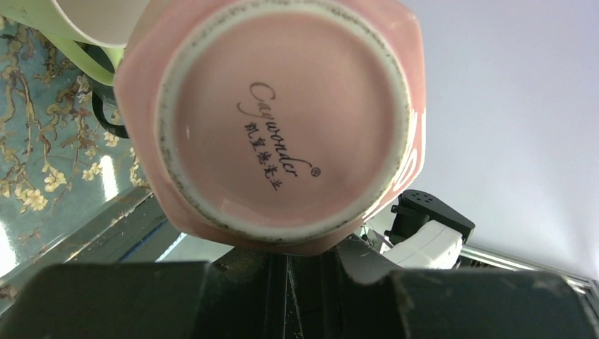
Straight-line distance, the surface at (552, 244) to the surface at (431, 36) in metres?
0.637 meters.
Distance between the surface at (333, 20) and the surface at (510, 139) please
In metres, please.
0.811 meters.
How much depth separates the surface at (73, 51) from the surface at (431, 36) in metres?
0.440 meters.
